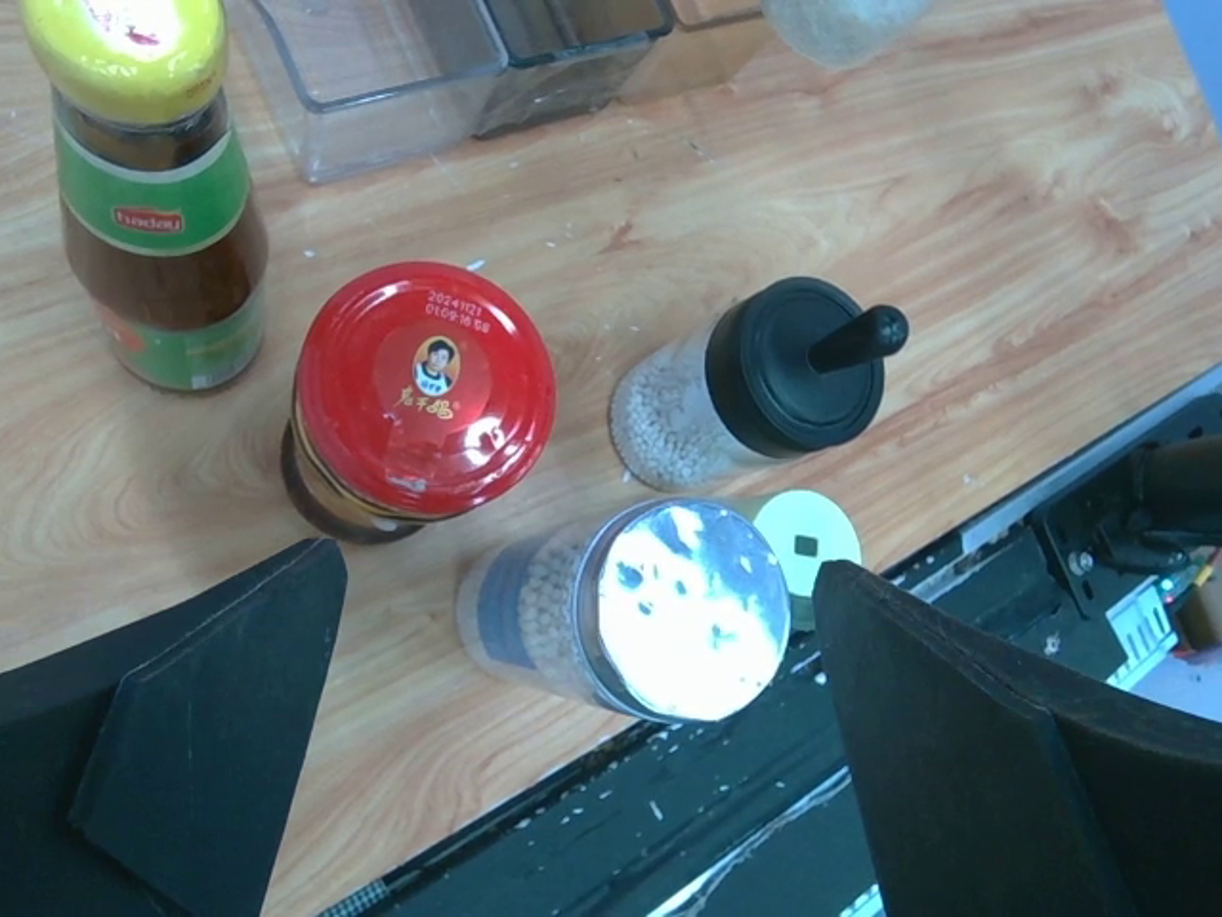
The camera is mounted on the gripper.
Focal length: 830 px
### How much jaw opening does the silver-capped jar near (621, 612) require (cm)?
about 5.0 cm

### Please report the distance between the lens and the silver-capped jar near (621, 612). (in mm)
about 202 mm

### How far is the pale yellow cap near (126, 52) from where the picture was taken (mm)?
about 141 mm

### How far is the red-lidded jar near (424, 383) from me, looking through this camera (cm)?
about 20.6 cm

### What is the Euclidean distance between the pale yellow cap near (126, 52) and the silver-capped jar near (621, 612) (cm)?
about 15.2 cm

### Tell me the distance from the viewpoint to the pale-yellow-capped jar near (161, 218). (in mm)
about 183 mm

